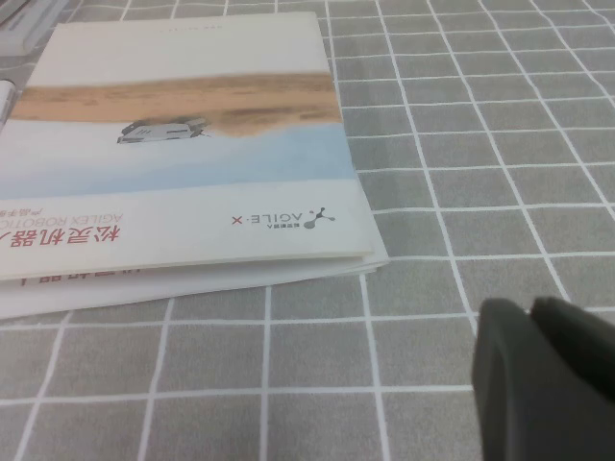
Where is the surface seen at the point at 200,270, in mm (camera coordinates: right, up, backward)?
(-51, -17, -297)

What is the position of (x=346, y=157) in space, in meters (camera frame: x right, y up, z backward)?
(0.028, 0.048, -0.354)

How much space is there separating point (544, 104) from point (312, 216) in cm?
22.0

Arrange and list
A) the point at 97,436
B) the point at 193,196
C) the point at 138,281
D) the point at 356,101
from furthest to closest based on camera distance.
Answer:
the point at 356,101
the point at 193,196
the point at 138,281
the point at 97,436

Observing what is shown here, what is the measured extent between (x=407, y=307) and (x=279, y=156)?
0.13 m

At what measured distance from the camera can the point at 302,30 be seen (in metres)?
0.50

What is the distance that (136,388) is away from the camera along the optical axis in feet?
0.82

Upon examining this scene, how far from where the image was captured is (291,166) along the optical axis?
0.35 metres

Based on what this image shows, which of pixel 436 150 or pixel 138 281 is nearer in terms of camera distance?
pixel 138 281

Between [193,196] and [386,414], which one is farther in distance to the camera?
[193,196]

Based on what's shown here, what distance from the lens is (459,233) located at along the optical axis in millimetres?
320

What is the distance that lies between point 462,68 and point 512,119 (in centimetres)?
8.7

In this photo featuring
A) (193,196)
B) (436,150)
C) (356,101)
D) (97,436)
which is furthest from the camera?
(356,101)

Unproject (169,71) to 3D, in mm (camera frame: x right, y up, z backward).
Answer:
(-100, 127, -448)

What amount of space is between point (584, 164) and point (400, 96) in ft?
0.47

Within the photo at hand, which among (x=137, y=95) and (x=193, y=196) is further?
(x=137, y=95)

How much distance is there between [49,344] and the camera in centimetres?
26.9

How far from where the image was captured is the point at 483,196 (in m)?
0.34

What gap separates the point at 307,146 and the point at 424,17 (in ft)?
0.89

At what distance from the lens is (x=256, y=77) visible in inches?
17.23

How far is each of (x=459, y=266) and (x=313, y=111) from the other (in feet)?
0.52

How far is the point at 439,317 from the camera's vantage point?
27.6 cm

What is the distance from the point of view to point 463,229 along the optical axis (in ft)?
1.06
